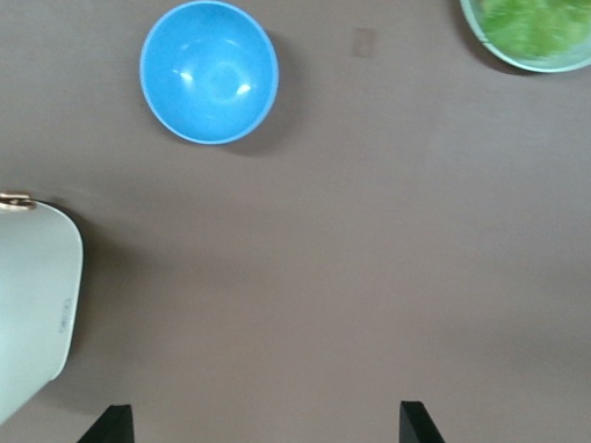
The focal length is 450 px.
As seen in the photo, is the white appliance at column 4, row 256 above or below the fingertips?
Above

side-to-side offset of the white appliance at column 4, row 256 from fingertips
Left by 25.2 centimetres

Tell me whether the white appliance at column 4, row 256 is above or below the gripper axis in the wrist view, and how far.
Up by 2.8 centimetres

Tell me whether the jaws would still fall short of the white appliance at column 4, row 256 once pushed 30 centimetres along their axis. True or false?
False

